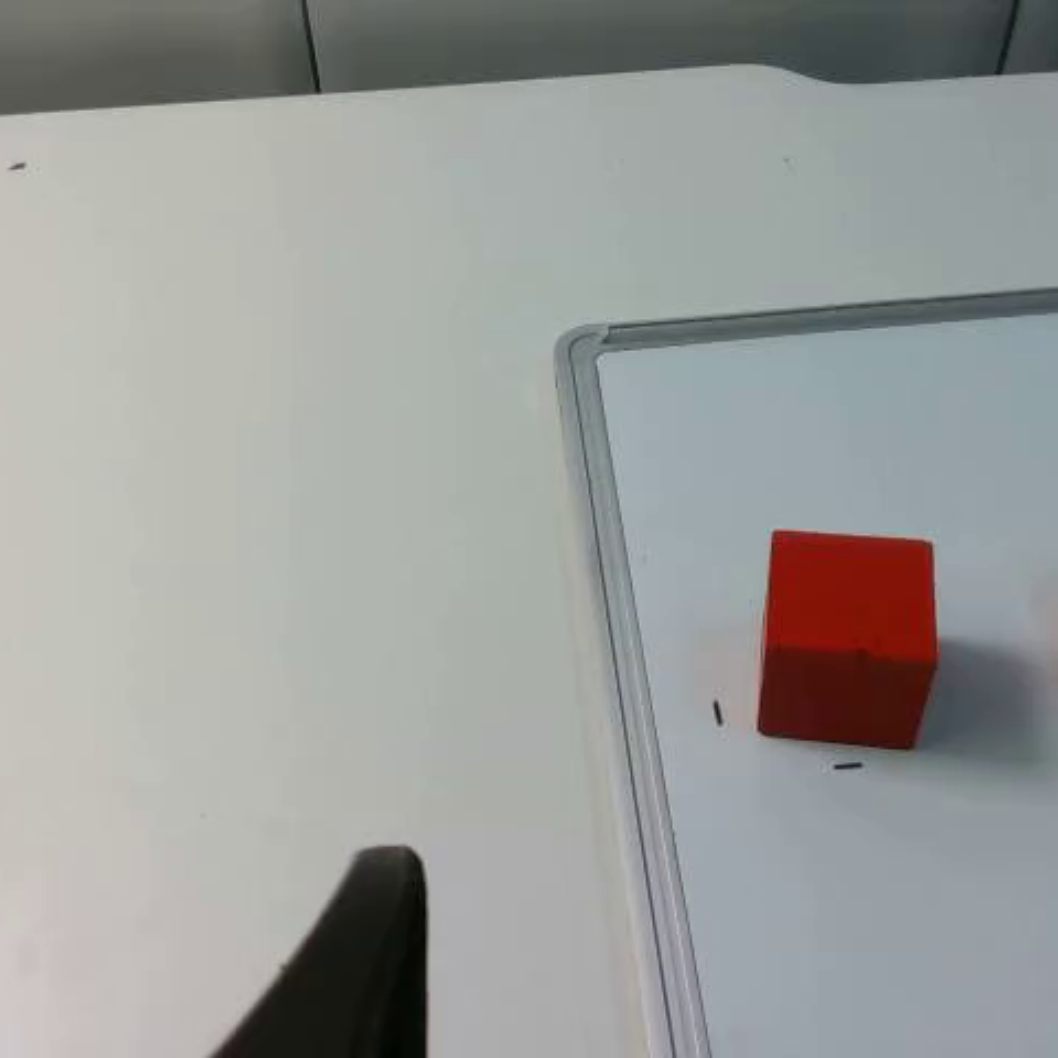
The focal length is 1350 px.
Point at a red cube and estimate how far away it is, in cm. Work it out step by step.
Pixel: (851, 627)
Endpoints: (842, 741), (860, 537)
Span in the image = sqrt((860 - 842)**2 + (741 - 537)**2) = 205 px
Actual span ~ 6.7 cm
Depth = focal length * actual span / span in the image = 1350 * 6.7 / 205 = 44.1 cm
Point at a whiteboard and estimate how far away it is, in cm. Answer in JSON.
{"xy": [970, 893], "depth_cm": 40.9}
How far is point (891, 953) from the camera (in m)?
0.399
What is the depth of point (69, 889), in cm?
43.2
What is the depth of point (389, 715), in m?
0.469
